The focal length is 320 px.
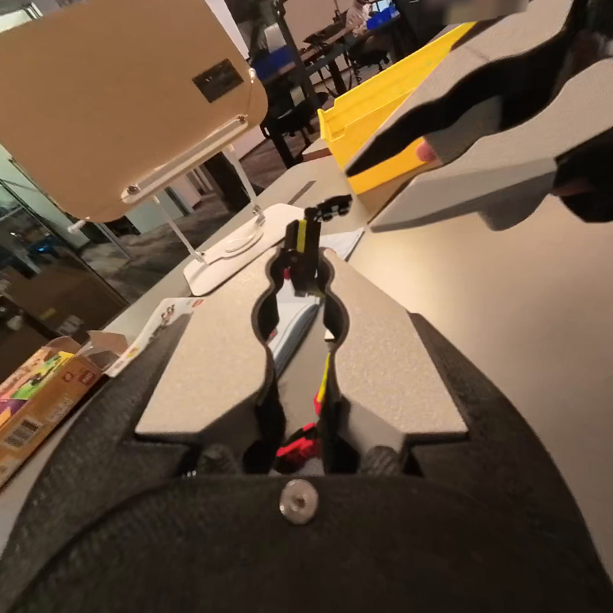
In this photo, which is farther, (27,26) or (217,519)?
(27,26)

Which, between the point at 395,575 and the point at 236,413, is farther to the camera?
the point at 236,413

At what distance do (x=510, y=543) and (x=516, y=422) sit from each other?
2.6 centimetres

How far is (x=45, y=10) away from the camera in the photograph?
9.282 feet

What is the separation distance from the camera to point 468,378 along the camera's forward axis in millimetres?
78

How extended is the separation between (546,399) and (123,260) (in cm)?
458.9

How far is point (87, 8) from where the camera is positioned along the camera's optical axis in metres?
0.379

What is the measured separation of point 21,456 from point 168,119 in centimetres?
44.9

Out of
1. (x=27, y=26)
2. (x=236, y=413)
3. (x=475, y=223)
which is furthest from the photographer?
(x=27, y=26)

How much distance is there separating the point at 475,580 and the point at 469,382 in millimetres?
39

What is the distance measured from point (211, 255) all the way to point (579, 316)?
0.506m

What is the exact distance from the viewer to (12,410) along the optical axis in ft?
1.193

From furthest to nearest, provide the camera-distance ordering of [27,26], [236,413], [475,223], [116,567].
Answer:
[27,26] → [475,223] → [236,413] → [116,567]

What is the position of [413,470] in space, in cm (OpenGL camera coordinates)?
(2.0, -3.1, -6.4)

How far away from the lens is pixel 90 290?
96.15 inches

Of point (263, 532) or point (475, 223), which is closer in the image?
point (263, 532)

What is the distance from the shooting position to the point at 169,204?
4.110 m

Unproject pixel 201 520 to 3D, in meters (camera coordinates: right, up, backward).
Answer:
(-0.016, -0.032, -0.050)

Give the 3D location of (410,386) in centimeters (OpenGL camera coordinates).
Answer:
(2.4, -1.8, -7.5)

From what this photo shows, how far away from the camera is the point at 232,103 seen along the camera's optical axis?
46.4 cm

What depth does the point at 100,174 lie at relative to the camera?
39.8cm

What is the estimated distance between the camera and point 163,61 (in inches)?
16.59

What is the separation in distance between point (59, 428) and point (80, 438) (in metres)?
0.423
